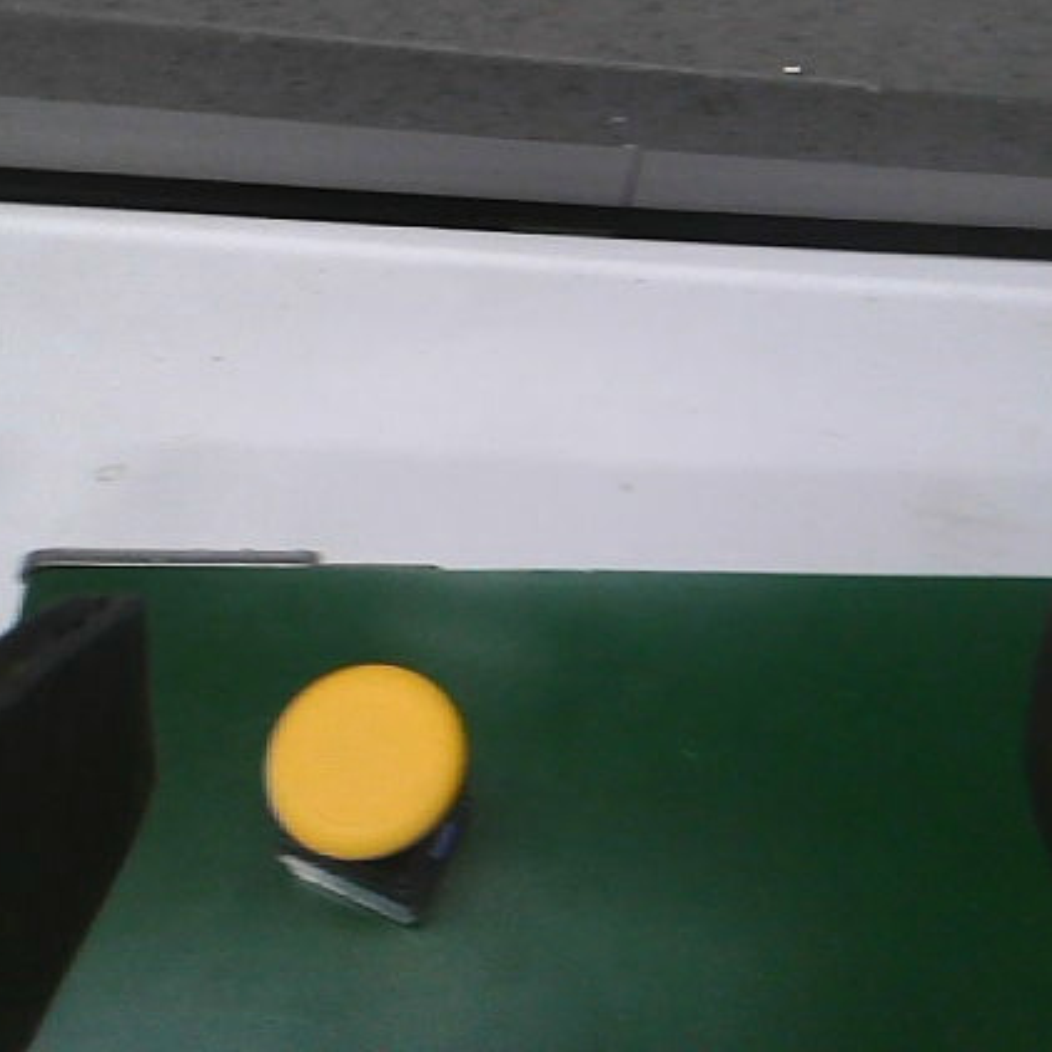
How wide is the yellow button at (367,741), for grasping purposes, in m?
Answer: About 0.039 metres
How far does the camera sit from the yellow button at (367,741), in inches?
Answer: About 9.6 inches
